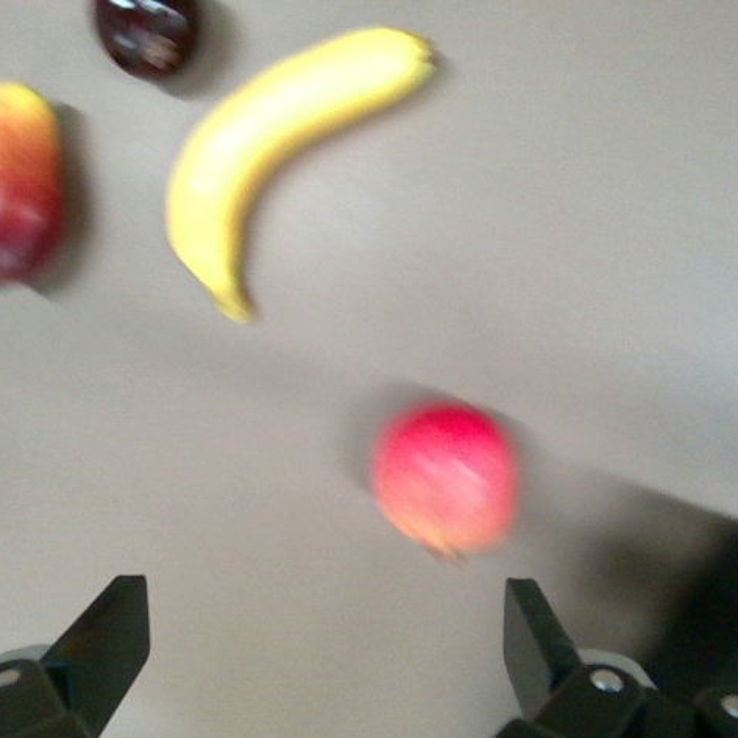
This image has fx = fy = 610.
> Exchanging the banana with the dark glossy round fruit near 149,35, does the dark glossy round fruit near 149,35 travel toward the image's right or left side?
right
> Consider two statements: the banana is to the right of the dark glossy round fruit near 149,35, and the banana is to the left of the dark glossy round fruit near 149,35. Which statement fails, the first claim or the second claim?
the second claim
